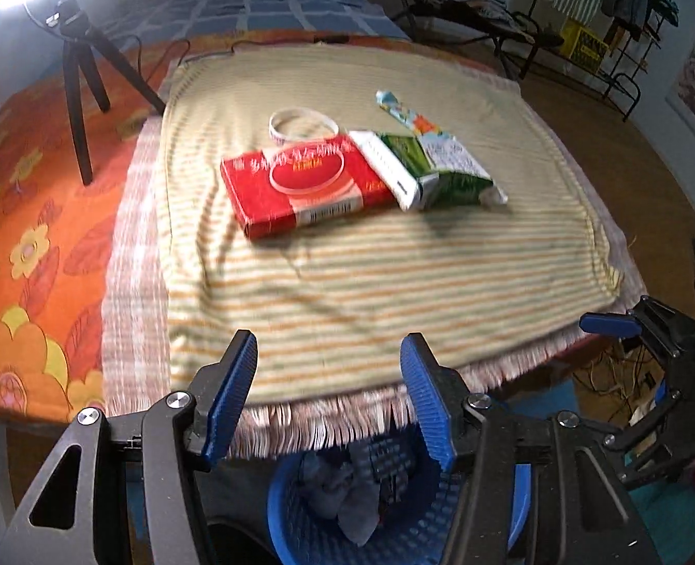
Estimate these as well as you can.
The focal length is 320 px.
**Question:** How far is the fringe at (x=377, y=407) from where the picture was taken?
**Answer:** 0.205 metres

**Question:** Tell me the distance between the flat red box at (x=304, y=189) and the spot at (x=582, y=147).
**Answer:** 1.630 metres

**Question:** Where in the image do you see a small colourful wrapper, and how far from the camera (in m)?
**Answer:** (x=403, y=109), 0.343 metres

